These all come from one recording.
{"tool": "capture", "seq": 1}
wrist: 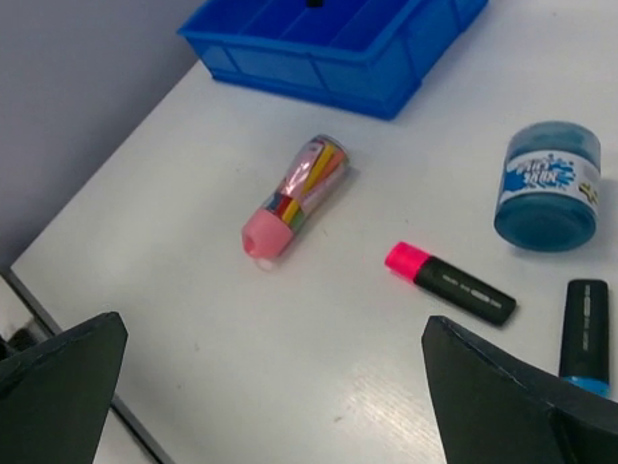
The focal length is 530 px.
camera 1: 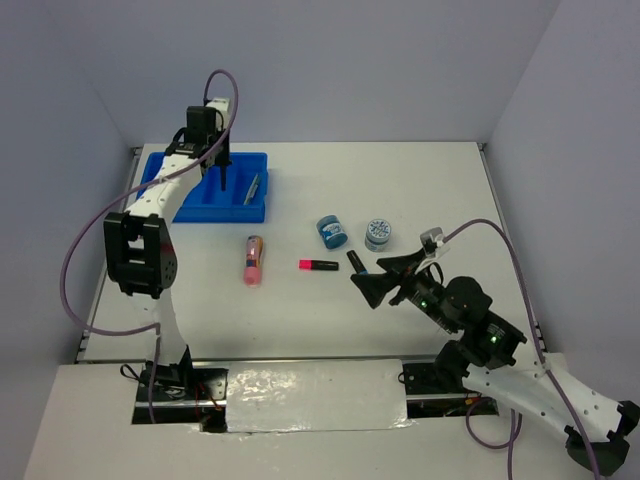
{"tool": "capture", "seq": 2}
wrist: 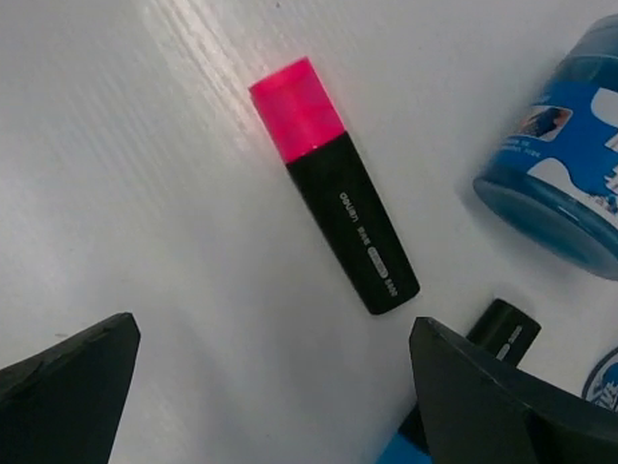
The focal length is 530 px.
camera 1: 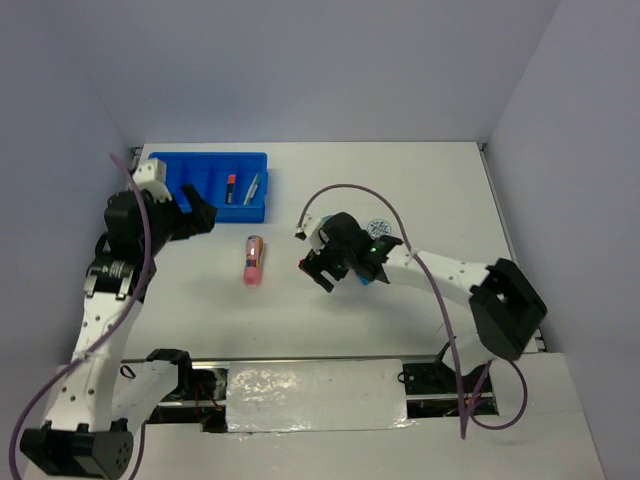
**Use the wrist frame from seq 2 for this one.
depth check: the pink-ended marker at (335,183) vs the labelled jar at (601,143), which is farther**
pink-ended marker

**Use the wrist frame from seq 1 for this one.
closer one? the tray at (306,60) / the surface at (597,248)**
surface at (597,248)

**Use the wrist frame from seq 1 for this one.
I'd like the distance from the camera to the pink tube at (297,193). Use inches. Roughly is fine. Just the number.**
19

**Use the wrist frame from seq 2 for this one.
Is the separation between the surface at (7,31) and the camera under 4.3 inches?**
No.

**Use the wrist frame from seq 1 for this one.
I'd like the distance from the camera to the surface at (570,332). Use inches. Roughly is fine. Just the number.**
13

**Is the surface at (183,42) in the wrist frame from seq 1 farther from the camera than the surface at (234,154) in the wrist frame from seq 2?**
Yes.

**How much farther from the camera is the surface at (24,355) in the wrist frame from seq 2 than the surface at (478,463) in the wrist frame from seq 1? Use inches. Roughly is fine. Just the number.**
4

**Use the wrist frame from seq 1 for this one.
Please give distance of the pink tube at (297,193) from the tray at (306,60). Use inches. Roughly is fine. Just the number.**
6

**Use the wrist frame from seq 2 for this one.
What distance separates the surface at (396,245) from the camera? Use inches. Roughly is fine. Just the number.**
8

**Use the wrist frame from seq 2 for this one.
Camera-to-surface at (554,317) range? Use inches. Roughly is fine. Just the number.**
9

